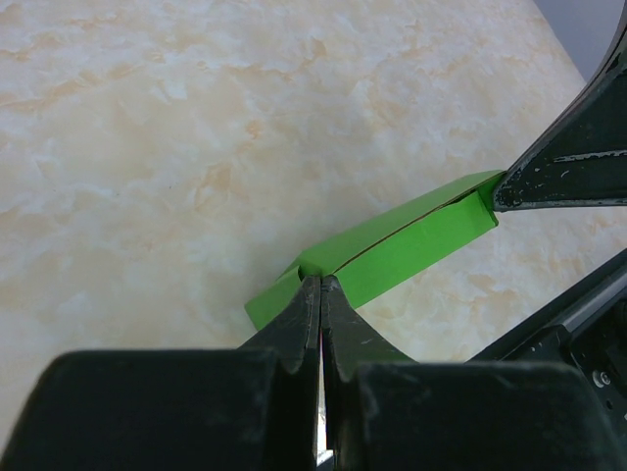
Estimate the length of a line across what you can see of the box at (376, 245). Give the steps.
Physical size ≈ 3.4 cm
Edge pixels: (365, 222), (396, 284)
Size in pixels = √((396 - 365)² + (284 - 222)²) = 69 px
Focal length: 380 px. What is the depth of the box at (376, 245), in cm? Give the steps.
Depth = focal length × physical size / size in pixels = 380 × 3.4 / 69 = 18.7 cm
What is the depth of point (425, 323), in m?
0.27
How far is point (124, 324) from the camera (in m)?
0.19
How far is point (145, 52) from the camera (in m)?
0.25
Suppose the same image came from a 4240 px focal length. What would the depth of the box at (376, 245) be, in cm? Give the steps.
Depth = focal length × physical size / size in pixels = 4240 × 3.4 / 69 = 208.9 cm
